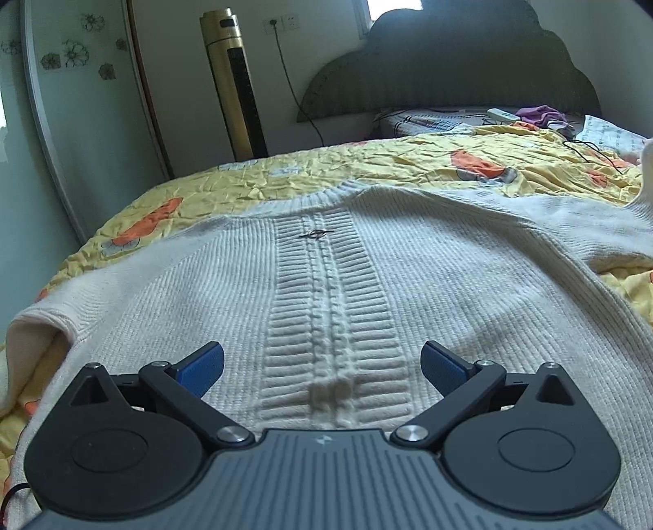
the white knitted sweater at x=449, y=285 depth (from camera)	0.222 meters
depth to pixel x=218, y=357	0.127 meters
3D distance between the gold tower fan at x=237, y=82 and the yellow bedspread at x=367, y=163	0.664 meters
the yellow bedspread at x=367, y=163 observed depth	0.538 meters
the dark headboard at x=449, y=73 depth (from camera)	1.225 meters
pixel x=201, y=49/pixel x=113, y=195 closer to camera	pixel x=113, y=195
